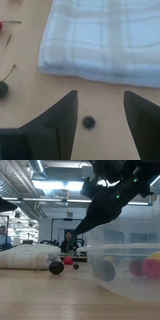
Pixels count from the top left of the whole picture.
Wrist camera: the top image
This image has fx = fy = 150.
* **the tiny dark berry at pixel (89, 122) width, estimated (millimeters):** 16
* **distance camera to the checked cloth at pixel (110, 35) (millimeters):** 199
